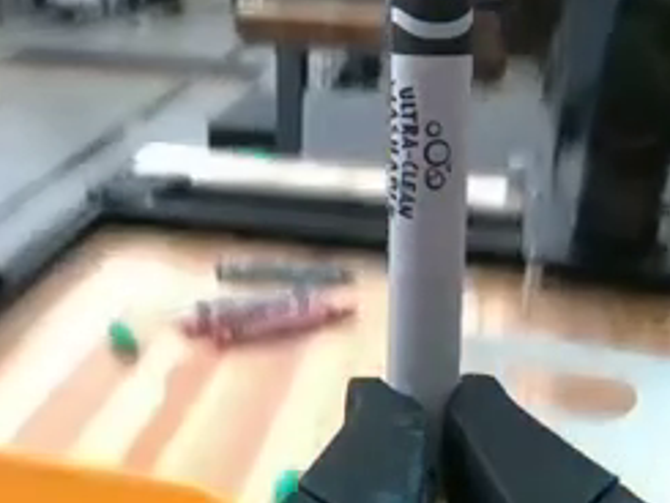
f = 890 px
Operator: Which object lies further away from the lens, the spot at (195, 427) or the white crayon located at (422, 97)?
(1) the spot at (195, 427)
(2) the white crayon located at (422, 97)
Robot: 1
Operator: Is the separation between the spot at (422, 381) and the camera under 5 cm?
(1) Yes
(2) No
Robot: 2
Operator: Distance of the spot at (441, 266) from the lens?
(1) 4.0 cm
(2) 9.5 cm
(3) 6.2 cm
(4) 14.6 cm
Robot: 2
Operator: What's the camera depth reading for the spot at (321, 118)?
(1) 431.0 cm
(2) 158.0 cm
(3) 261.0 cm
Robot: 2
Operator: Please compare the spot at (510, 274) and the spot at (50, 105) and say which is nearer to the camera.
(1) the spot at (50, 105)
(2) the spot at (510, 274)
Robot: 2
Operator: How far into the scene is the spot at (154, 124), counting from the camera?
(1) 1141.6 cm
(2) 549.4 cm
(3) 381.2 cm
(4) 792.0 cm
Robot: 3
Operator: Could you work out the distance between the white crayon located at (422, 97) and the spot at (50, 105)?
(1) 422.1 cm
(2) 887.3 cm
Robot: 1
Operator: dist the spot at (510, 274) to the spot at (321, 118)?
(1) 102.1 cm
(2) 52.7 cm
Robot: 1
